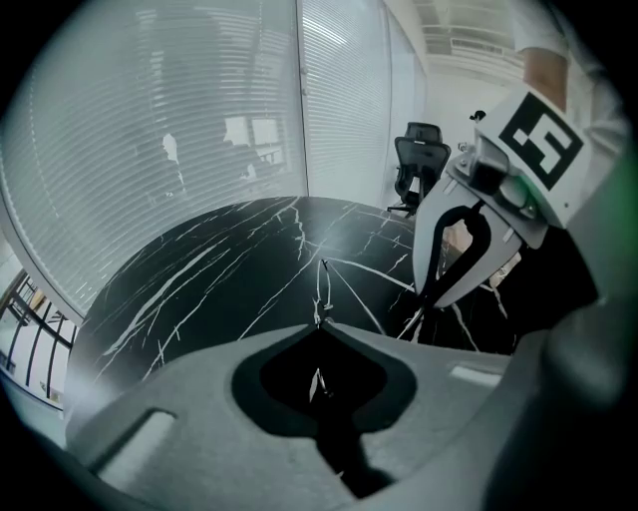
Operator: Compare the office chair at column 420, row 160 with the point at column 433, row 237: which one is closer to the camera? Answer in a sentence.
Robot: The nearer one is the point at column 433, row 237.
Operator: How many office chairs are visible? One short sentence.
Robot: There is one office chair visible.
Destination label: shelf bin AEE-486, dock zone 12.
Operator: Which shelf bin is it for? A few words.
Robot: Shelf bin AEE-486
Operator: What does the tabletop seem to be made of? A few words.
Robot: Polished marble or similar stone
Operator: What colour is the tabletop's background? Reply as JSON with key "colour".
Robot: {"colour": "black"}
